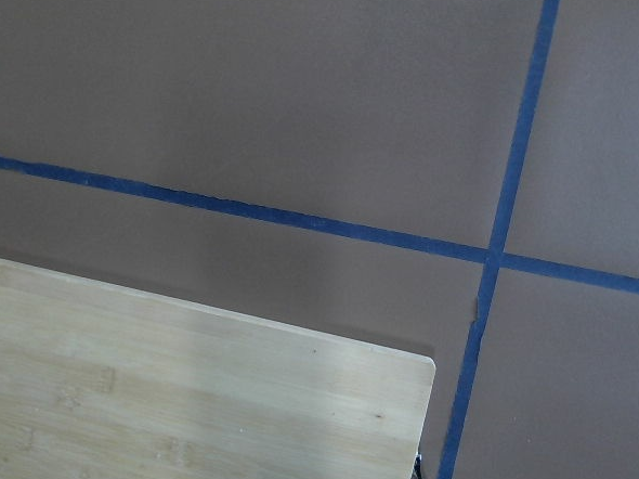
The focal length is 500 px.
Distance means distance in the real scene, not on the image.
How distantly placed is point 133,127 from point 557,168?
28.9 cm

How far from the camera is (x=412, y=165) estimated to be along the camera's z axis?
1.101ft

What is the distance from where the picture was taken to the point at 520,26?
324 millimetres

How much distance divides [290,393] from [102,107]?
237 mm

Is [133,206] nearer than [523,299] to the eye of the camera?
No

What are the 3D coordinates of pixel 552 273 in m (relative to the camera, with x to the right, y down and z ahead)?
(0.155, 0.023, 0.331)

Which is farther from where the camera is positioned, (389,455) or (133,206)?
(133,206)

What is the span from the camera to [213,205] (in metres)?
0.35

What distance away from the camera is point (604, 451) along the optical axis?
0.33 metres

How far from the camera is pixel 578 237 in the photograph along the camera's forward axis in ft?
1.08

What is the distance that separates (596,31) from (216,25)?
0.821 ft

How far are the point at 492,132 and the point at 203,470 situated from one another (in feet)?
0.99

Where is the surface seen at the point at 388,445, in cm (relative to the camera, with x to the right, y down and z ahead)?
(4.6, 13.8, 33.3)

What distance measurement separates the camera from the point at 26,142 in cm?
36.0

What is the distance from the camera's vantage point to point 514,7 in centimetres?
32.4

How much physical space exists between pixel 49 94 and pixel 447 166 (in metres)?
0.28

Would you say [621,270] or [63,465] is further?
[63,465]

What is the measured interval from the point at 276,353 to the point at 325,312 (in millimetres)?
43

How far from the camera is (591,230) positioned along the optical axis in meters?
0.33

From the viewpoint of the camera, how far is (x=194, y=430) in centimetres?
34.3

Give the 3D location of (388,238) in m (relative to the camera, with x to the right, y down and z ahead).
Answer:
(0.047, 0.000, 0.339)
